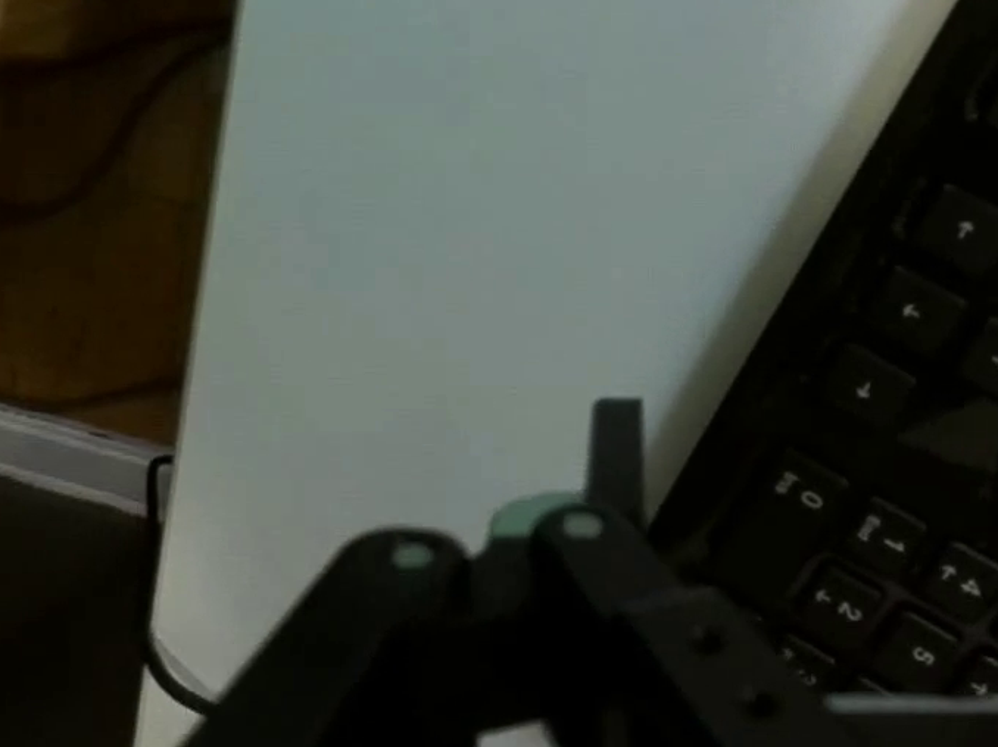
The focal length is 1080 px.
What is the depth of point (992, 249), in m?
0.217
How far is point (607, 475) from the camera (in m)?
0.140
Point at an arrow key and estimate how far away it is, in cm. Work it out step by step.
Pixel: (863, 384)
Edges: (832, 366), (902, 407)
Apparent size = sqrt((902 - 832)^2 + (407 - 366)^2) = 81 px
True size ≈ 1.7 cm
Distance from the camera = focal length * true size / apparent size = 1080 * 1.7 / 81 = 22.7 cm
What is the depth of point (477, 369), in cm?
25.5
